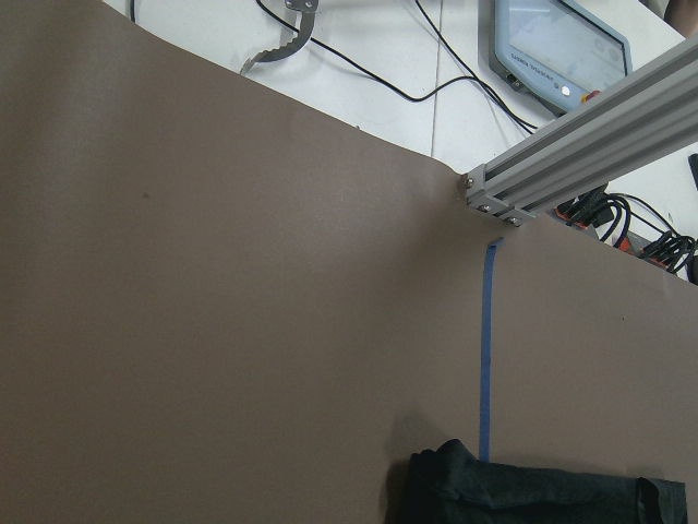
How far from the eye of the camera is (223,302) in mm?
316

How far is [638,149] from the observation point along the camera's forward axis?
349 mm

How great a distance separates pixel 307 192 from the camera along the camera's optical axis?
1.214 ft

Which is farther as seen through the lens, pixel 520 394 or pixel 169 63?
pixel 520 394

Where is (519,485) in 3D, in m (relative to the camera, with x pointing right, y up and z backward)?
(0.124, -0.161, -0.370)

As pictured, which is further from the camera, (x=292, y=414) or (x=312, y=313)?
(x=312, y=313)

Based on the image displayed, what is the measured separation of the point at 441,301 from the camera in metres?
0.404

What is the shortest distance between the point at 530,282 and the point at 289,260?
23.6cm

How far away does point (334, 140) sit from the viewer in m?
0.396

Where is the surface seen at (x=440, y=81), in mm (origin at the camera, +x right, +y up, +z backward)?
(115, 233, -645)

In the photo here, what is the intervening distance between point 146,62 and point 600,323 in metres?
0.455

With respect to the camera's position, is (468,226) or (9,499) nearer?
(9,499)

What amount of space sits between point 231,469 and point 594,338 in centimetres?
36.3

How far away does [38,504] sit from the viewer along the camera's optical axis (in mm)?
243

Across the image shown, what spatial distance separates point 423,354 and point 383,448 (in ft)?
0.249

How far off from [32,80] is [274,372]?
8.91 inches

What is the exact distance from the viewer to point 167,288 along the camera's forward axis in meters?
0.302

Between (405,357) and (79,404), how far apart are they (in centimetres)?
21.2

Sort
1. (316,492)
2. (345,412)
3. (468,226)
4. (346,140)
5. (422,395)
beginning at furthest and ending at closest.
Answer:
(468,226) → (346,140) → (422,395) → (345,412) → (316,492)

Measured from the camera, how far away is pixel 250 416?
30.5 centimetres

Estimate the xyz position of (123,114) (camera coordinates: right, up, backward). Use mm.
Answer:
(-142, 95, -320)

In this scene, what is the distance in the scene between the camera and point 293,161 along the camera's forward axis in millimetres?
373

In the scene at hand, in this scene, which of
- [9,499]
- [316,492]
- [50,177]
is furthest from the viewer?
[316,492]
